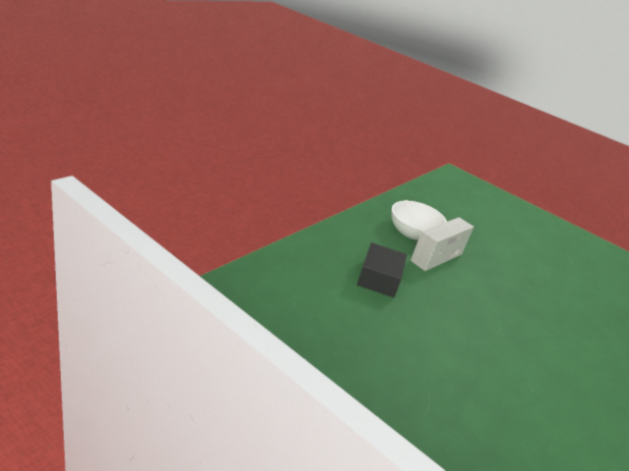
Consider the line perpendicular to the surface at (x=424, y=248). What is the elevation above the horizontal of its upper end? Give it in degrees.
0°
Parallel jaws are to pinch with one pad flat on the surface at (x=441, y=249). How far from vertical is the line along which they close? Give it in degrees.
90°
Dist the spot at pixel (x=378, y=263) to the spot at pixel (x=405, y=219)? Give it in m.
0.21 m
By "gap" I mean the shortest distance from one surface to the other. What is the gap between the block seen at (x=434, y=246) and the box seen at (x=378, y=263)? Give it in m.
0.04 m
